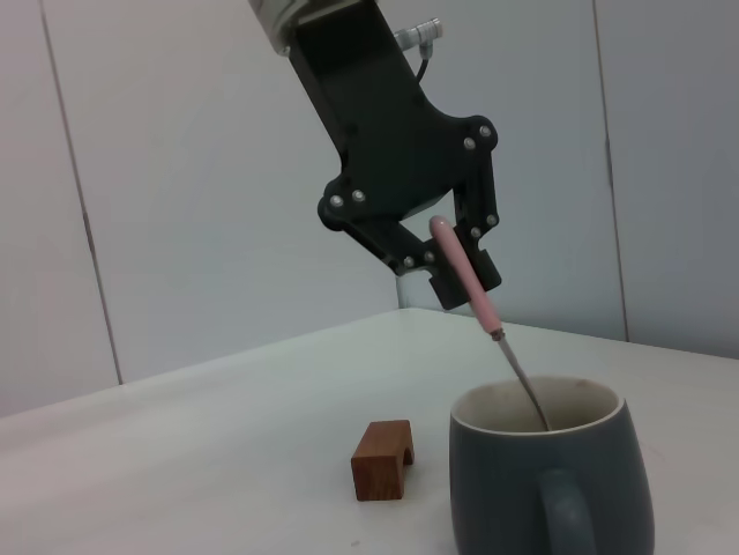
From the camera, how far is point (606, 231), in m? Estimated at 0.734 m.
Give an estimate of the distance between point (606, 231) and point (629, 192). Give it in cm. Close to 5.1 cm.
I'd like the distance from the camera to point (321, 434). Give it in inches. I'd estimate 22.9 in.
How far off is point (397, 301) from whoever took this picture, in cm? 105.0 cm.
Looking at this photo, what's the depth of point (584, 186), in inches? About 29.3 in.
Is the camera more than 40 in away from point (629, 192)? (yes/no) no
